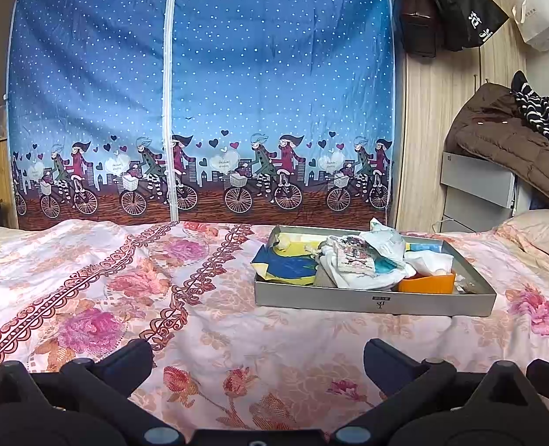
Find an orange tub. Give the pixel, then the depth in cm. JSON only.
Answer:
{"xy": [427, 283], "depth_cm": 41.3}

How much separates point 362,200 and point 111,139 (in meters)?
0.937

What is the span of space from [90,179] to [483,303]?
120.7 centimetres

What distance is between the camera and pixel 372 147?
45.63 inches

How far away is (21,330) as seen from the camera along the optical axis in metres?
0.290

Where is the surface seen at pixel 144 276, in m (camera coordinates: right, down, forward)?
(-0.198, 0.079, 0.468)

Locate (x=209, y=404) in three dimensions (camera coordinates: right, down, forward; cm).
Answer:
(-5.3, 15.0, 23.8)

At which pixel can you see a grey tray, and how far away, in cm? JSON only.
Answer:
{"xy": [375, 303], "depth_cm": 39.8}

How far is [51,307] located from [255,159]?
2.795ft

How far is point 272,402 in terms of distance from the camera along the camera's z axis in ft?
0.827

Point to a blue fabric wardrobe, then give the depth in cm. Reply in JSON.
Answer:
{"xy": [202, 93], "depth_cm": 102.1}

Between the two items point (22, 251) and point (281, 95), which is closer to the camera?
point (22, 251)

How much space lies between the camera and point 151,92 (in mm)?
998

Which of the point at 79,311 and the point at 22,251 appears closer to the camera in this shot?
the point at 79,311

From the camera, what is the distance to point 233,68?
3.332 ft

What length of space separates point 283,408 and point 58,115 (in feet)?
4.080

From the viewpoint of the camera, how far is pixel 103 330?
0.317 m

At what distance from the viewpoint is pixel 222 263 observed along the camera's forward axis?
531mm

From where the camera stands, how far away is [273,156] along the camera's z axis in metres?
1.106

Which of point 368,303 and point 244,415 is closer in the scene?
point 244,415
